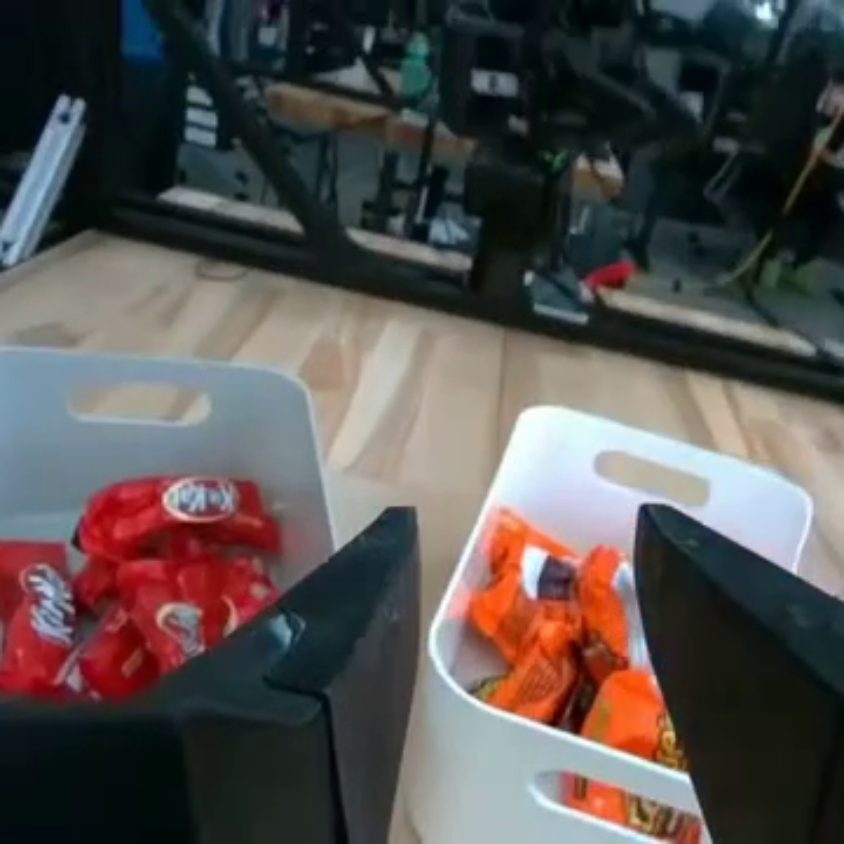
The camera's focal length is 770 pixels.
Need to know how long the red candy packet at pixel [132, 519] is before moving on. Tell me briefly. That's around 7.1 cm.
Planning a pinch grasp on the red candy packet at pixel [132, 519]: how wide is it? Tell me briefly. Looks like 3.1 cm.
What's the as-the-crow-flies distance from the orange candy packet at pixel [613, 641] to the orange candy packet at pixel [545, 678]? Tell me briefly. Straight line: 3.0 cm.
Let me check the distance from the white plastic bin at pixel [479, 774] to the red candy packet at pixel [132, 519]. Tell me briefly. Just about 15.8 cm.
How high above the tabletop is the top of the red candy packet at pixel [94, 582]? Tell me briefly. Its top is 3.0 cm up.
